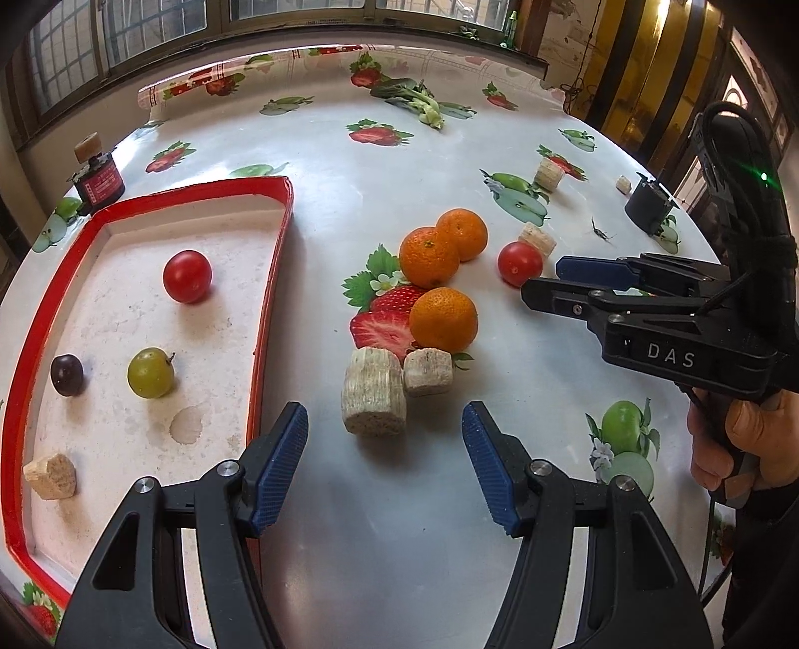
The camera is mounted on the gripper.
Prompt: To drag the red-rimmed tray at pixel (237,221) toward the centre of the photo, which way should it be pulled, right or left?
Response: right

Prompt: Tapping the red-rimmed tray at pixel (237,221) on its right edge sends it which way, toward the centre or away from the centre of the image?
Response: away from the centre

